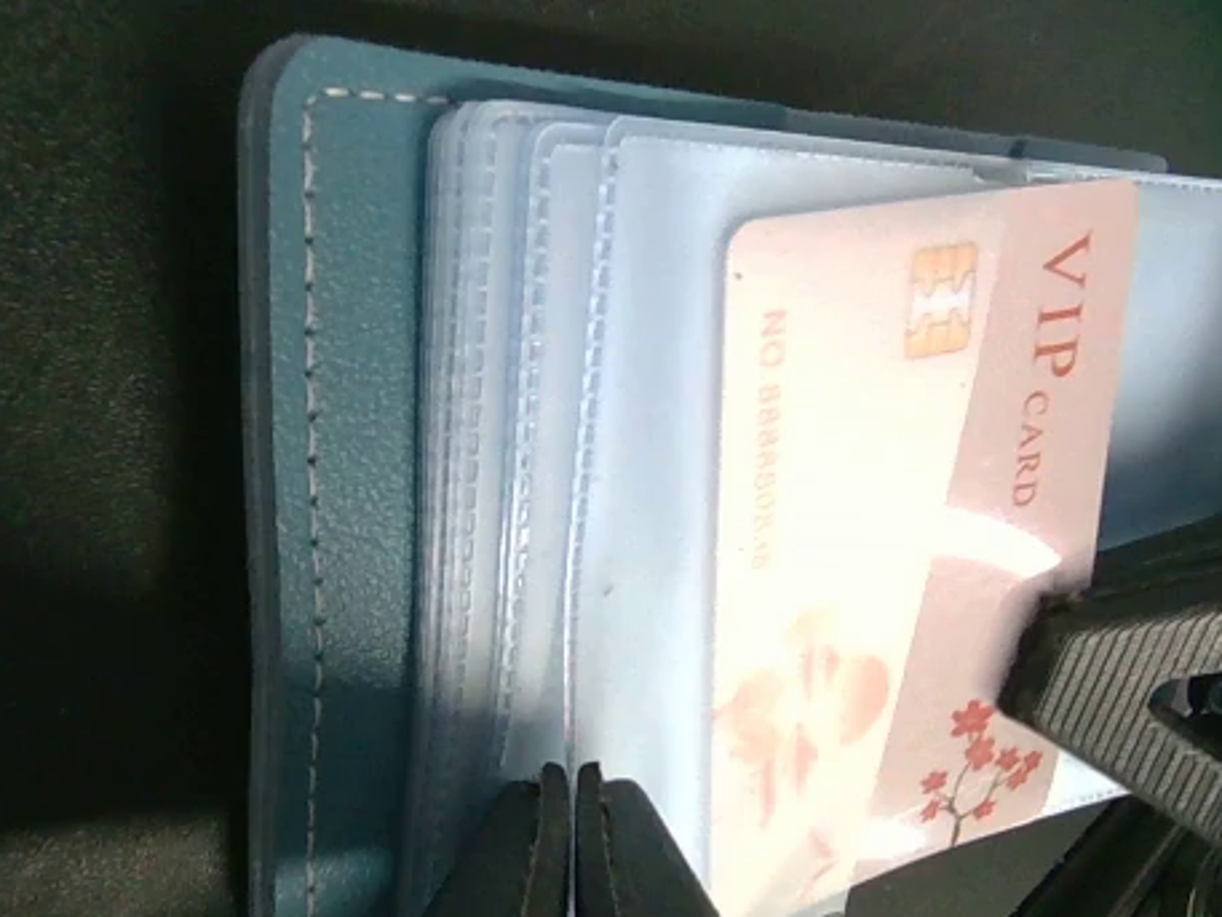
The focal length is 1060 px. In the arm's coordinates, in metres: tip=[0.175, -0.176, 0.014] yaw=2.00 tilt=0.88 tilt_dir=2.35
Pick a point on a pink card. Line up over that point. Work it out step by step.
Pink card: at (921, 354)
Going straight down, the gripper lands at: (495, 799)
Gap right in the picture: about 0.038 m
Gap up in the picture: about 0.042 m
Picture right, in the arm's axes = (cos(yaw), sin(yaw)) = (cos(2.00), sin(2.00)) = (-0.416, 0.909)
Picture up, in the arm's axes = (-sin(yaw), cos(yaw)) = (-0.909, -0.416)
Move = gap right * picture right + gap up * picture up = 0.038 * (-0.416, 0.909) + 0.042 * (-0.909, -0.416) = (-0.054, 0.017) m
New position = tip + move = (0.175, -0.176) + (-0.054, 0.017) = (0.121, -0.159) m
Distance to move = sqrt((-0.054)^2 + 0.017^2) = 0.057 m
Lined up before the move (within 0.02 m)? 0.057 >= 0.02, so no
